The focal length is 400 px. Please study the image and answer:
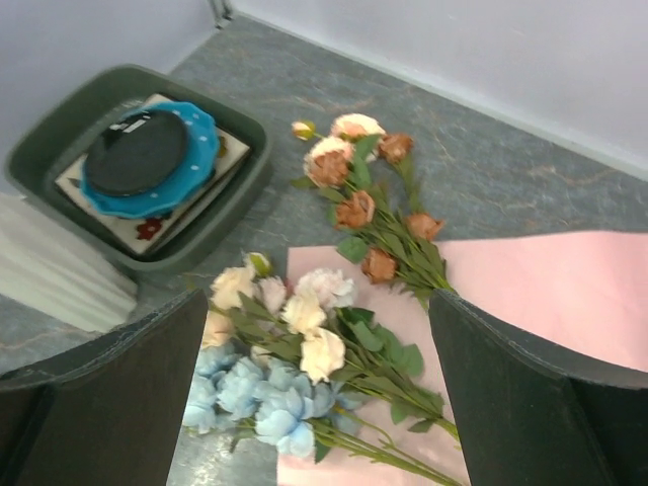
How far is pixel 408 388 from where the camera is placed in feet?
1.226

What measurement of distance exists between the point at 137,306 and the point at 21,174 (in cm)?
27.2

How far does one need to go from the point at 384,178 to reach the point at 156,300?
336 millimetres

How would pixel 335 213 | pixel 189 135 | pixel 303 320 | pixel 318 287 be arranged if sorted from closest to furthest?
pixel 303 320, pixel 318 287, pixel 335 213, pixel 189 135

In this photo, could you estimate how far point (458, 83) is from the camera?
592 millimetres

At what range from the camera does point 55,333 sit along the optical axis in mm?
488

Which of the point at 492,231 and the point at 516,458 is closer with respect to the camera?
the point at 516,458

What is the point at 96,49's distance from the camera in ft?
2.118

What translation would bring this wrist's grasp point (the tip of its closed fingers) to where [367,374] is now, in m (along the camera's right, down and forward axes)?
(0.044, 0.101, 0.220)

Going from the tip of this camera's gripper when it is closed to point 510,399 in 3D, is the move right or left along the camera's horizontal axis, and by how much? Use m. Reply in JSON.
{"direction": "right", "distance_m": 0.044}

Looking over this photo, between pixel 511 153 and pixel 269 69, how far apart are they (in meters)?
0.410

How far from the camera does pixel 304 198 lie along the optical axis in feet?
1.775

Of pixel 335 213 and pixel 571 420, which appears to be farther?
pixel 335 213

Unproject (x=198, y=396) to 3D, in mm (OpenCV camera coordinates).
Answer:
(-121, 150, 386)

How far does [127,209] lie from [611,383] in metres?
0.535

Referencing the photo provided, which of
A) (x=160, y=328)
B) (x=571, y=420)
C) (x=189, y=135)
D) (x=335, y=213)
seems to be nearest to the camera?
(x=571, y=420)

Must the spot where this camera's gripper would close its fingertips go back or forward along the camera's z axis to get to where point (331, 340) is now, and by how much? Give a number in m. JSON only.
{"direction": "forward", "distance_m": 0.209}

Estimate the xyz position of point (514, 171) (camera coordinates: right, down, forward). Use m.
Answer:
(0.257, -0.097, 0.525)

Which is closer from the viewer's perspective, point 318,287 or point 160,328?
point 160,328

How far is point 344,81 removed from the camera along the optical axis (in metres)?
0.636

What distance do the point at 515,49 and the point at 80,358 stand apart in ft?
1.918

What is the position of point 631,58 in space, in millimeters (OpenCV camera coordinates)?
(342, -206, 434)

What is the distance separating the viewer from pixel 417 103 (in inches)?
23.54

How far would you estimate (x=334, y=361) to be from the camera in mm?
353

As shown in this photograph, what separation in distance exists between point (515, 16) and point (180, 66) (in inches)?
21.17

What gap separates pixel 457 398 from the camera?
0.121 meters

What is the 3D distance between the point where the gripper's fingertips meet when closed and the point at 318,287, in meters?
0.264
